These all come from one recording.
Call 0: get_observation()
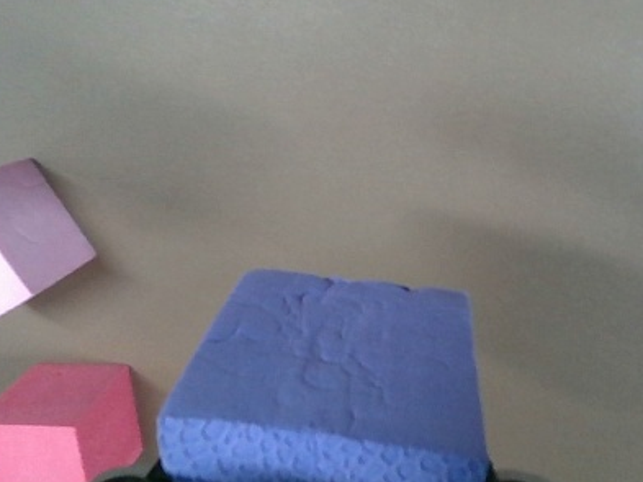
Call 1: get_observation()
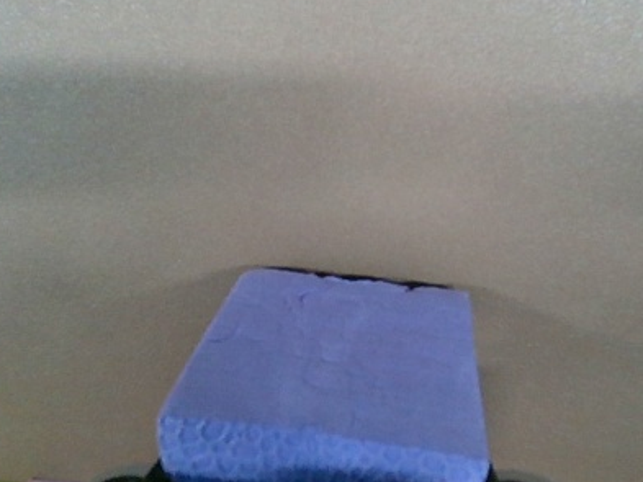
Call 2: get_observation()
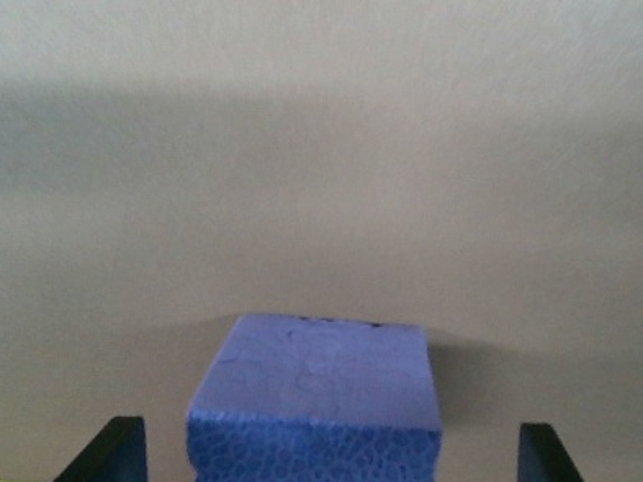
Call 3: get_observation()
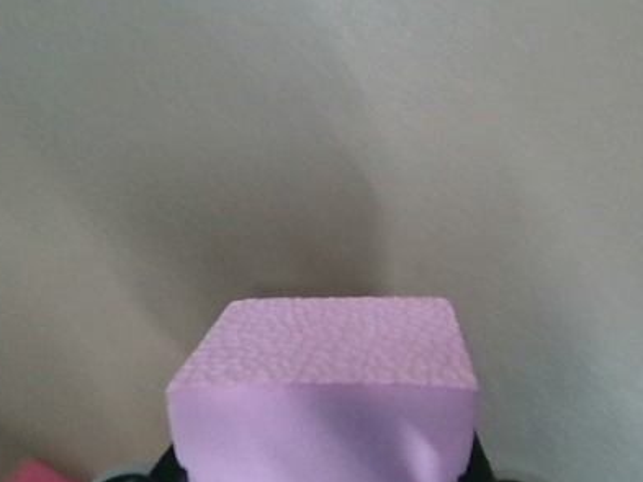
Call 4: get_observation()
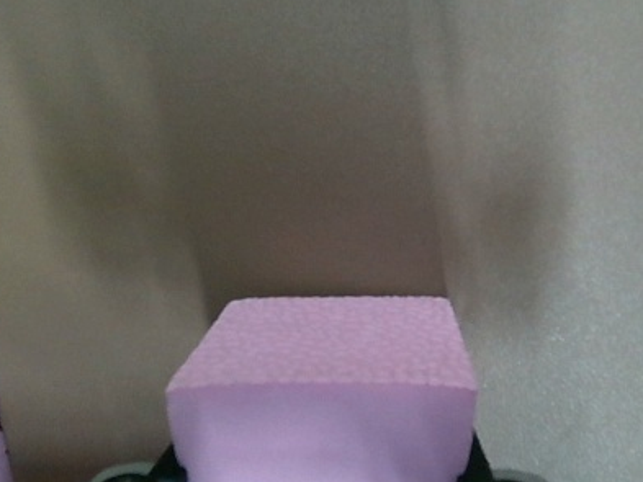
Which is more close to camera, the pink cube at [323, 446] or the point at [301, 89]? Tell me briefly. The closer one is the pink cube at [323, 446].
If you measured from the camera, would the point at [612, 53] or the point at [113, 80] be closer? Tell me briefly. That's the point at [612, 53].
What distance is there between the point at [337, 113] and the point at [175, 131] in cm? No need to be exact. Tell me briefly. Looks like 5 centimeters.
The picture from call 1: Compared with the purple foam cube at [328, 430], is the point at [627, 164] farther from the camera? yes
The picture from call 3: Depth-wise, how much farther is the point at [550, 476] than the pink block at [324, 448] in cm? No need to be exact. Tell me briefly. 10 centimeters farther.
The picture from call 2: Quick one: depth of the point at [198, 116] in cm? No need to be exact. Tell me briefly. I'd say 19 centimeters.
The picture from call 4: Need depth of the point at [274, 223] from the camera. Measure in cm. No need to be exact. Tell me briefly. About 18 centimeters from the camera.
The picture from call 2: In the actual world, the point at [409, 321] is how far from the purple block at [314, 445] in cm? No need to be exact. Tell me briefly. Roughly 6 centimeters.
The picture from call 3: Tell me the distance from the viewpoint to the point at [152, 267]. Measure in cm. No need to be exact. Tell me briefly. About 22 centimeters.
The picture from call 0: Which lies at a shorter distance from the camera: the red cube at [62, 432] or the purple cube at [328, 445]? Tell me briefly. The purple cube is nearer the lens.
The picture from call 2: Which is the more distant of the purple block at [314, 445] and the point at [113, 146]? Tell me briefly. The point at [113, 146] sits farther back.
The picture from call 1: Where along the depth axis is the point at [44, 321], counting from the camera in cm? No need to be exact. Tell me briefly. 18 centimeters, roughly.
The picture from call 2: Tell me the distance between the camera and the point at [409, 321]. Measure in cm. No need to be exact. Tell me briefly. That's 20 centimeters.
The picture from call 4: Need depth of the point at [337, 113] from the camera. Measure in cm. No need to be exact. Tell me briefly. 17 centimeters.
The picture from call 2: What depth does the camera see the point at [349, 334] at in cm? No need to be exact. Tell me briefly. 19 centimeters.
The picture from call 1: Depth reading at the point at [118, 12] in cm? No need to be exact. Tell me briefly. Approximately 15 centimeters.
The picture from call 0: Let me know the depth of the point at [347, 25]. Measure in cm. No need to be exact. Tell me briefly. Its depth is about 30 centimeters.
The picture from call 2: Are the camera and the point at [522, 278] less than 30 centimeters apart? yes
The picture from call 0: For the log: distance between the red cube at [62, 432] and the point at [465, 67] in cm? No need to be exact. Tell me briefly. 27 centimeters or so.
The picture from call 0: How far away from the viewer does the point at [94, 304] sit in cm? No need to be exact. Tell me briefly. Roughly 37 centimeters.
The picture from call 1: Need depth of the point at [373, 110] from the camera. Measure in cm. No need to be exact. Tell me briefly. The camera is 15 centimeters from the point at [373, 110].
